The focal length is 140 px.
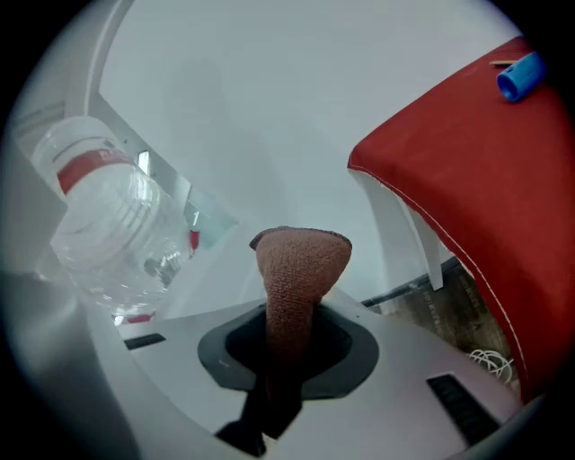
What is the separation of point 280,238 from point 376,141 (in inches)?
10.30

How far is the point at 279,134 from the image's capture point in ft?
0.957

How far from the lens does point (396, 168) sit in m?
0.129

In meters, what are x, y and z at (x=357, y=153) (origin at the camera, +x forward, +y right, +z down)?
(0.251, 0.148, -0.171)

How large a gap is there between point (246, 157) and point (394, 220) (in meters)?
0.474

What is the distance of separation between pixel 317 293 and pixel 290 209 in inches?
14.09

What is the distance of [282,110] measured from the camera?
254mm

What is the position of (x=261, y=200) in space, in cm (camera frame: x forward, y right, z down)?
(42.1, -8.8, -9.9)

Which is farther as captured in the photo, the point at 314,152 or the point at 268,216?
the point at 268,216

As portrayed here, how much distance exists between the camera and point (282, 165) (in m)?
0.341

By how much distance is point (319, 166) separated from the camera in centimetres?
32.1

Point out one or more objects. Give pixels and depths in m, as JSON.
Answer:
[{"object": "brown cloth", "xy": [301, 265], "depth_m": 0.080}]

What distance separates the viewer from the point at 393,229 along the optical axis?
364 mm

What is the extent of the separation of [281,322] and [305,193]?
0.350 m

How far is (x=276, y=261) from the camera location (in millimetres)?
85

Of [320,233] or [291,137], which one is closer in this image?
[320,233]

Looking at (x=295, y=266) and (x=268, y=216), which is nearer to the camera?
(x=295, y=266)

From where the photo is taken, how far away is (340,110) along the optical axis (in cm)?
22.8
